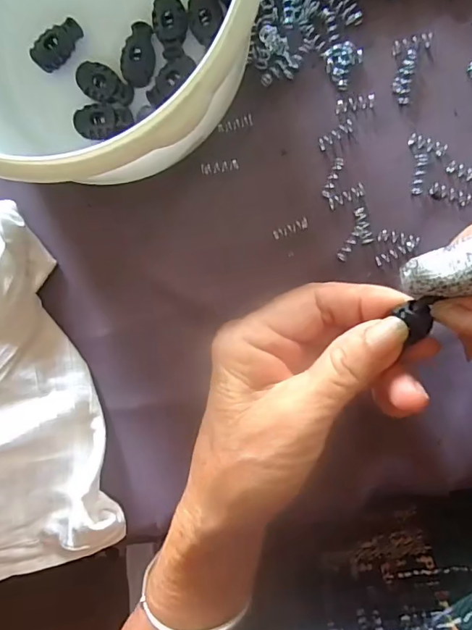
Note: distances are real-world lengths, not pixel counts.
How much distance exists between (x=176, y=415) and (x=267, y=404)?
2.91 inches

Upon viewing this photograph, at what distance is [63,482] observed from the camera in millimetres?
256

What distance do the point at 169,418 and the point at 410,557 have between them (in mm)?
157

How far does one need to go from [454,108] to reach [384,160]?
41mm

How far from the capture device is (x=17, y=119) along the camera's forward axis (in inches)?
9.60

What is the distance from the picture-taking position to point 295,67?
235mm

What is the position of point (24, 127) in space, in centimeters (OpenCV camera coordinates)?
(-10.9, -9.6, 24.5)

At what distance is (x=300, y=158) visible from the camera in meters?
0.24

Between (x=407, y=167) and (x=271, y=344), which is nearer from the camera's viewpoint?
(x=271, y=344)

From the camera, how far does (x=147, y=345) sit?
251 mm

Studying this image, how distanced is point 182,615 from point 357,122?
0.824 feet

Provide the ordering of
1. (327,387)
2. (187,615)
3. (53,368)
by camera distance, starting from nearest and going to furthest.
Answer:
(327,387), (187,615), (53,368)

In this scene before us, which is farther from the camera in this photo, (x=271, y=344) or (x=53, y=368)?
(x=53, y=368)

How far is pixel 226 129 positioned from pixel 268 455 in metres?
0.16

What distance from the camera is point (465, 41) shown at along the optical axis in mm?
227

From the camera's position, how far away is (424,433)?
9.53 inches

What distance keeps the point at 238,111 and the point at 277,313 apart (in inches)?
4.37

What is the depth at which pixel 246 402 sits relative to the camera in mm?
194

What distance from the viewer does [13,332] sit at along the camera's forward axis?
0.791ft

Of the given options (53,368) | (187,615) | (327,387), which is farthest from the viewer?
(53,368)

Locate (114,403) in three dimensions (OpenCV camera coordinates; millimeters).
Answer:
(-66, 48, 259)

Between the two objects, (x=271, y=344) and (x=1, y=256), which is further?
(x=1, y=256)

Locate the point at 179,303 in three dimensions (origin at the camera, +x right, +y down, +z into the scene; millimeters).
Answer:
(-29, -6, 245)
